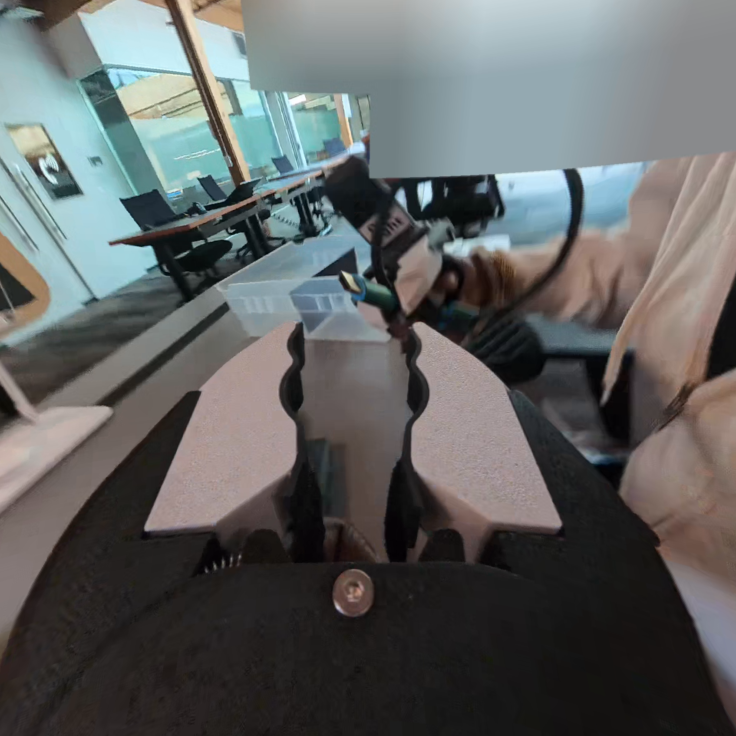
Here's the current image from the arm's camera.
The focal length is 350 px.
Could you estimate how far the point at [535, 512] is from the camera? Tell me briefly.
The depth is 0.066 m.
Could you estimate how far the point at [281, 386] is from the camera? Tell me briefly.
The depth is 0.093 m.
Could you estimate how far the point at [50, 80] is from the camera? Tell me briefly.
The depth is 3.934 m.
